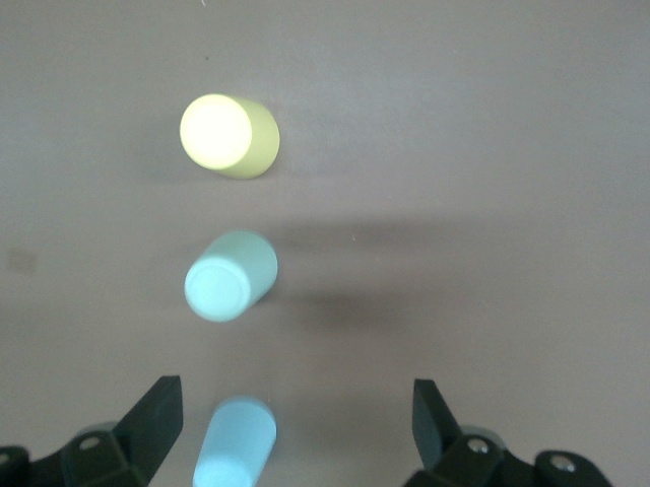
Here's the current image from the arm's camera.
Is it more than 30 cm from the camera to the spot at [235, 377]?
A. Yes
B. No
A
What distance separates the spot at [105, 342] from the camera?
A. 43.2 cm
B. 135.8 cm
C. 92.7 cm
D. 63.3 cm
A
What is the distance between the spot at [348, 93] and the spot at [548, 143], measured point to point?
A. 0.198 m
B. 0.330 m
A
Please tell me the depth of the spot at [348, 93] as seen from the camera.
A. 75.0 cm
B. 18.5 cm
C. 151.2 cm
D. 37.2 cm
D
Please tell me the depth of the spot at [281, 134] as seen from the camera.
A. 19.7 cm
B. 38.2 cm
B
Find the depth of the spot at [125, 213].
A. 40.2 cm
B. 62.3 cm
A
